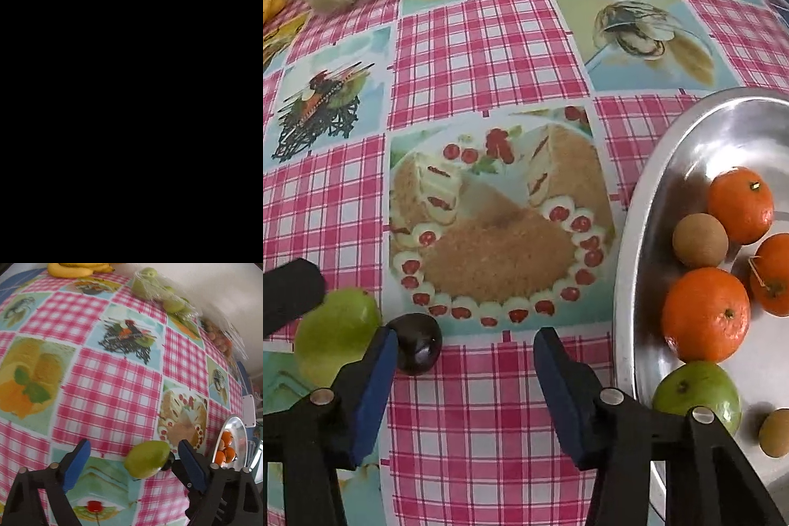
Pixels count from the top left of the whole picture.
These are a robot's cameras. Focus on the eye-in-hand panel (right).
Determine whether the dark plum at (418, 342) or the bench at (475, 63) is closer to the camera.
the dark plum

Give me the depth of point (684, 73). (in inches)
7 inches, roughly.

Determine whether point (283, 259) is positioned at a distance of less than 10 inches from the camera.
yes

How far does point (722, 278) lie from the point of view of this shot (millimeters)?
The depth is 114 millimeters.

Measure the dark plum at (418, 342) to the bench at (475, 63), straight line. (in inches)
Best guess: 7 inches.

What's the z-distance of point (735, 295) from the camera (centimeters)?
The depth is 11 centimeters.

